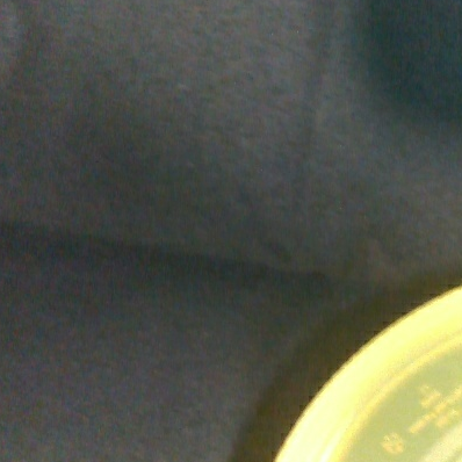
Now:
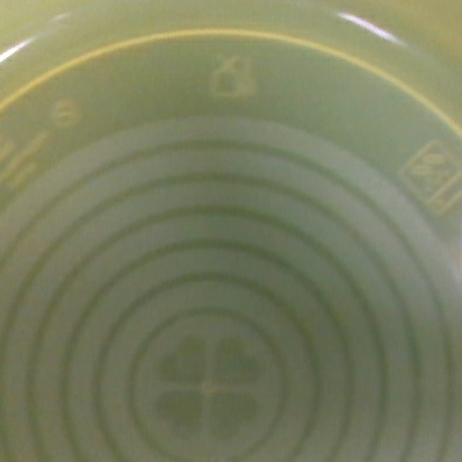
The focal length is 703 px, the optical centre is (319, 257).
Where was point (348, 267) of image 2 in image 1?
out of view
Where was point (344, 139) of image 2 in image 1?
out of view
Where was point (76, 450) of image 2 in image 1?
out of view
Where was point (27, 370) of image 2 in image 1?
out of view
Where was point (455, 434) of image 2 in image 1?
out of view
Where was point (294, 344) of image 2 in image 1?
out of view
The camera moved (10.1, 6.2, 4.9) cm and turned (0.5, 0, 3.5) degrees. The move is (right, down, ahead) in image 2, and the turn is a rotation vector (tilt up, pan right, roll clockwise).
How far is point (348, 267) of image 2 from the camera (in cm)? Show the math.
Same point in image 1: out of view, so can't triangulate
Depth by eye ≈ 14.9 cm
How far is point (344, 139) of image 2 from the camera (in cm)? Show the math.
Same point in image 1: out of view, so can't triangulate
Depth by eye ≈ 15.0 cm
